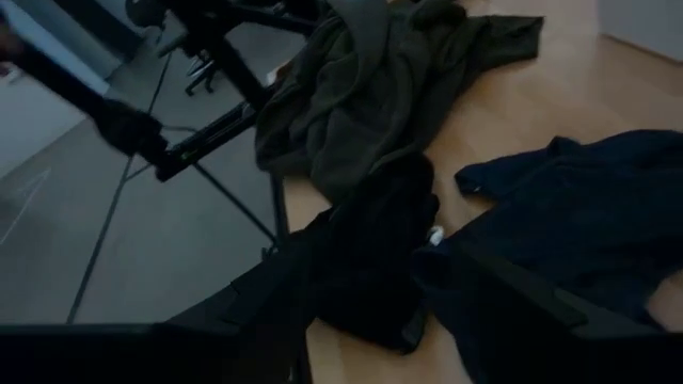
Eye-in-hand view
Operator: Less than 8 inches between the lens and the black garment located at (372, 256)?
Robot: nope
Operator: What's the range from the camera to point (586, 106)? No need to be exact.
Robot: 14 inches
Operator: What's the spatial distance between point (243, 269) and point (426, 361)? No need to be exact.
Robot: 61 inches
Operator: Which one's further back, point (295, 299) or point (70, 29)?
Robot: point (70, 29)
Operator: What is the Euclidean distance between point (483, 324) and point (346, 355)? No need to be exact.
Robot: 11 inches
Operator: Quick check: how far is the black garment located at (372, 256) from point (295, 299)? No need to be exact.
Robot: 9 inches
